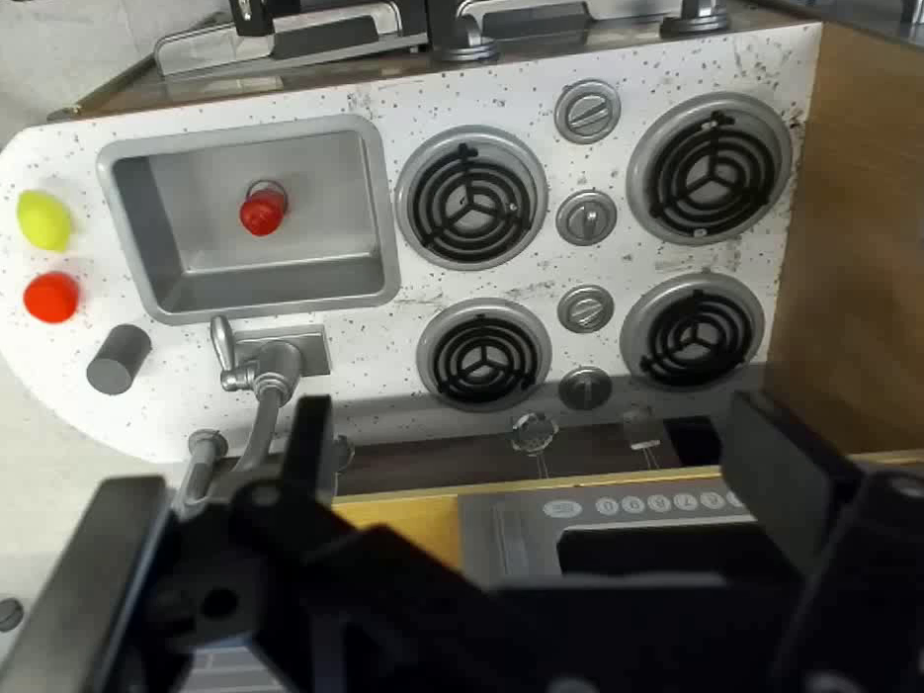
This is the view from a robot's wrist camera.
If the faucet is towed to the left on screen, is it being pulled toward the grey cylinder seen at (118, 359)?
Yes.
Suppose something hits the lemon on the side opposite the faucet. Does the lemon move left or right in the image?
Right.
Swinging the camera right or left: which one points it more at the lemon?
Left.
